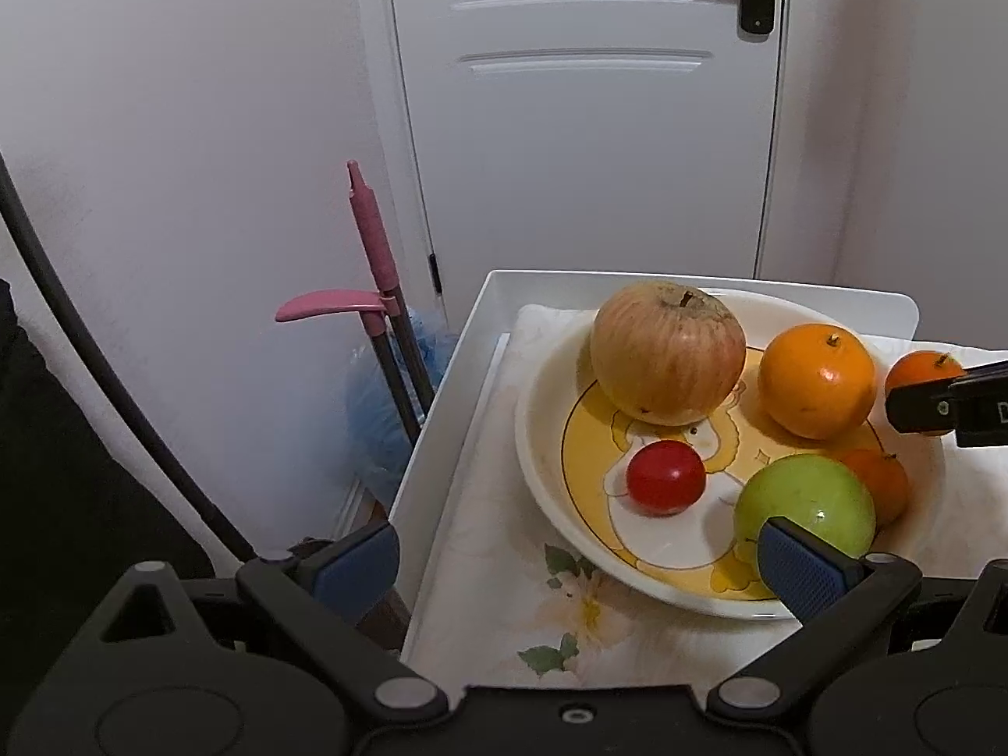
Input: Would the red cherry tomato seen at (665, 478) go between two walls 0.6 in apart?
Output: no
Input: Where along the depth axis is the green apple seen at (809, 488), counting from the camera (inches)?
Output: Roughly 7.8 in.
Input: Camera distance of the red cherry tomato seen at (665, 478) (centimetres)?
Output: It's about 23.6 cm away.
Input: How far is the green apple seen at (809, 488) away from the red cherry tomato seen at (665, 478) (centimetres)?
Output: Just about 6.1 cm.
